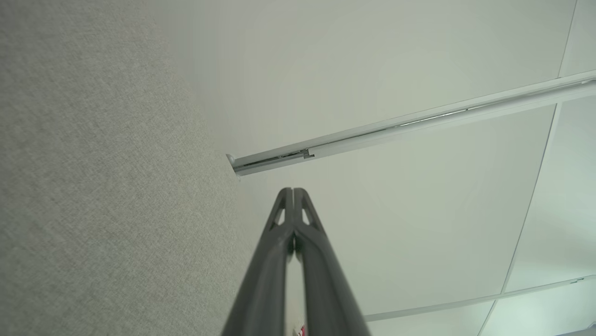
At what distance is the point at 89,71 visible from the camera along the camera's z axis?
173mm

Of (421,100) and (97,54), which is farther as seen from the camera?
(421,100)

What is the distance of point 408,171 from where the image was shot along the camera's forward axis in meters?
0.78

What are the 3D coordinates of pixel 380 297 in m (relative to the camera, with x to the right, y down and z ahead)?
(0.409, 0.606, 1.139)

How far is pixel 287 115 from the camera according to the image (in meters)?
0.69

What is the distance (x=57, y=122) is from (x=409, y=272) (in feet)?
4.00

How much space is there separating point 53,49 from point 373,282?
1.22 meters

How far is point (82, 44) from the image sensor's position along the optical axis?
0.17 meters

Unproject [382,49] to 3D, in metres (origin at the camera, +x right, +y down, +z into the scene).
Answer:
(0.223, -0.343, 0.606)

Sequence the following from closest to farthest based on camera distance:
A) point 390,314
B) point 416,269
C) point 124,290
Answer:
1. point 124,290
2. point 416,269
3. point 390,314

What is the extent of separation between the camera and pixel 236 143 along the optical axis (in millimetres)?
736

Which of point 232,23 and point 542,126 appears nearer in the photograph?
point 232,23

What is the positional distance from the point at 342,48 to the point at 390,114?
0.24 metres

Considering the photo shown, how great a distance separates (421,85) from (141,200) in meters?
0.73

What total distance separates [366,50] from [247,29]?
31.7 centimetres

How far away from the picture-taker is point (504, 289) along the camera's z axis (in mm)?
1115

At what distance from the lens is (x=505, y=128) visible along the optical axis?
70.2cm

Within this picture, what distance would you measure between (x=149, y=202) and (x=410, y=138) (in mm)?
731

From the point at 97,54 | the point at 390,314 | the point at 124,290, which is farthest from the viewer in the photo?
the point at 390,314

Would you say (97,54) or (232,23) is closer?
(97,54)

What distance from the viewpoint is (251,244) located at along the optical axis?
400mm

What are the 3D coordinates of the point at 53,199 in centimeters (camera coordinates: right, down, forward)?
(-14.8, 1.3, 12.9)

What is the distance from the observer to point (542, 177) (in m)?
0.76
